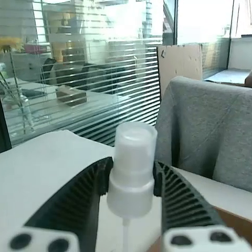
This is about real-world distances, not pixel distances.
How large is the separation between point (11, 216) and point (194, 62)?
143.7 centimetres

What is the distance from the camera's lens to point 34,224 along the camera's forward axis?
82mm

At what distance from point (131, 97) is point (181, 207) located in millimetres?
1199

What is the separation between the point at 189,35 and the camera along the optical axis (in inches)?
64.55

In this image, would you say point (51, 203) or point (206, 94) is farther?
point (206, 94)

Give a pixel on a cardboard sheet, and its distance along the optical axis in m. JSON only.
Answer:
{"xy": [179, 60], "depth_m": 1.429}

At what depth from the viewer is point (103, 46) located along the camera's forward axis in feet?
3.51

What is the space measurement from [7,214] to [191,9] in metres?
1.64

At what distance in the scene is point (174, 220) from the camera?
8.5 cm

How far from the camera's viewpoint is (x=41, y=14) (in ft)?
2.70

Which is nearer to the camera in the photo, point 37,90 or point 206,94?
point 206,94

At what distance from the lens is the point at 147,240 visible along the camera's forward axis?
1.198ft

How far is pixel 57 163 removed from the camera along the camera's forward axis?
618 millimetres

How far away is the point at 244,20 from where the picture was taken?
7.001 ft

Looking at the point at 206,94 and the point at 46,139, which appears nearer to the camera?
the point at 206,94

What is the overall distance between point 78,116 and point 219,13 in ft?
5.34

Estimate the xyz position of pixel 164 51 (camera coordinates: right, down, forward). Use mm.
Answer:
(215, -423, 1330)

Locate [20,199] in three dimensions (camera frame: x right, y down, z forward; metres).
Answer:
(-0.213, 0.149, 0.489)
